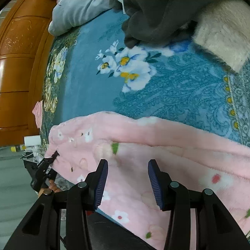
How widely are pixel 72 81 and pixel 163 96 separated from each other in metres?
0.337

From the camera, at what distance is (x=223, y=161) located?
0.088 m

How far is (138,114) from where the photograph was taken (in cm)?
20.3

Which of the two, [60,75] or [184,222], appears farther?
[60,75]

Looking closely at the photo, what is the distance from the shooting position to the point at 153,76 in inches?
7.04

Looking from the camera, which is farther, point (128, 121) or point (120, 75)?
point (120, 75)

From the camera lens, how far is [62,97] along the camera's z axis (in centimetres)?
43.7

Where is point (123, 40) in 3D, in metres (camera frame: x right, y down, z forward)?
(-0.004, -0.191, 0.216)

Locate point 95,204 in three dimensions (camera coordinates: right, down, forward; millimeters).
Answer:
(-20, 53, 64)

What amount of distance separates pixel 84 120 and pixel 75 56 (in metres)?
0.290

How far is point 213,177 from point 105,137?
0.571 ft

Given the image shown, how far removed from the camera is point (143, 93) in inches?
7.62

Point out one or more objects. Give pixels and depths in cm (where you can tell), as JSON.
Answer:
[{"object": "wooden headboard", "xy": [12, 77]}, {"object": "small pink striped cloth", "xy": [38, 113], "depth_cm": 68.5}]

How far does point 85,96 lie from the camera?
0.314 metres

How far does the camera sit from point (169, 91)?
0.162 metres

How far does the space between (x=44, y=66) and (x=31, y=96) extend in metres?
0.249

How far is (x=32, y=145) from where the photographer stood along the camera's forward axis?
0.709 metres

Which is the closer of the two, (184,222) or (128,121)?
(184,222)
